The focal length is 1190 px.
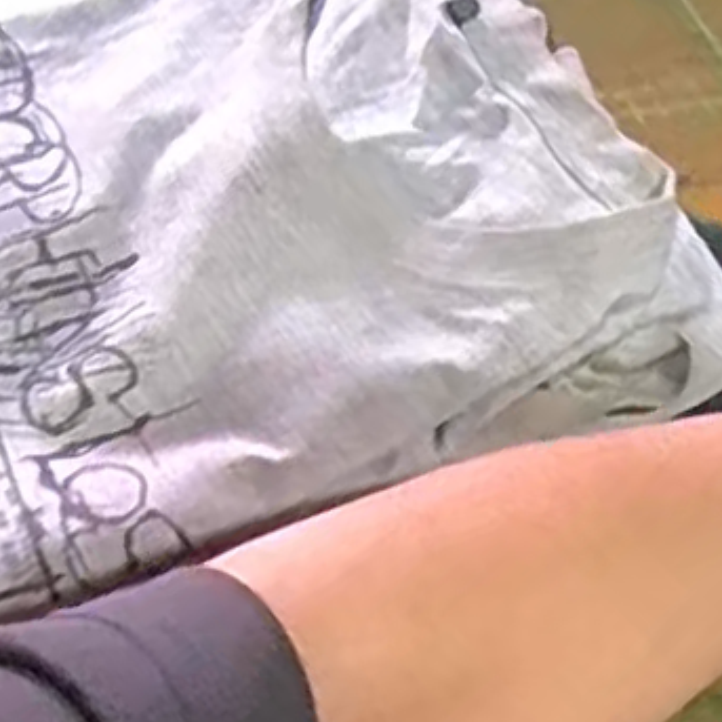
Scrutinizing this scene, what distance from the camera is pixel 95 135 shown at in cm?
38.1

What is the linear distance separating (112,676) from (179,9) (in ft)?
0.943

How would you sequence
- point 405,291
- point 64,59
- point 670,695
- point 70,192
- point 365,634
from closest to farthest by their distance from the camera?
point 365,634 → point 670,695 → point 405,291 → point 70,192 → point 64,59

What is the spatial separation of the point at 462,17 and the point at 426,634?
0.214 meters

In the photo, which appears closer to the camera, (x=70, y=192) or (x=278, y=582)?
(x=278, y=582)

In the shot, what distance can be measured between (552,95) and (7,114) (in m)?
0.176

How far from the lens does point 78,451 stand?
1.051ft

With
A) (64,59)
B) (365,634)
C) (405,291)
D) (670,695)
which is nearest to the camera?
(365,634)

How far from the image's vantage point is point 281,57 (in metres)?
0.377

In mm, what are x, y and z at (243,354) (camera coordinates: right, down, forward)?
(-33, -2, 329)

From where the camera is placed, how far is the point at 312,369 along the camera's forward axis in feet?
1.060

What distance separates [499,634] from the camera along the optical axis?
22.3 cm

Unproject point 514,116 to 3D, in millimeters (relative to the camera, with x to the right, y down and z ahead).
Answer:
(43, -69, 346)

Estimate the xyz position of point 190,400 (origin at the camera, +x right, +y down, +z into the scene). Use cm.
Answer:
(-4.8, 1.1, 32.8)

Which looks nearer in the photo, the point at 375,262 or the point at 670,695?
the point at 670,695

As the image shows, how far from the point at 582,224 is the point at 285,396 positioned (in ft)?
0.293

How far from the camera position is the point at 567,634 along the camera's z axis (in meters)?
0.229

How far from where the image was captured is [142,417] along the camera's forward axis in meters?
0.327

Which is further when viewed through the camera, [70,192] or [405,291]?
[70,192]

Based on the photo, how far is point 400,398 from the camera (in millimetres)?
317

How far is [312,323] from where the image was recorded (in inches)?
13.02

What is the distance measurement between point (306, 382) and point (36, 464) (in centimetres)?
7.7
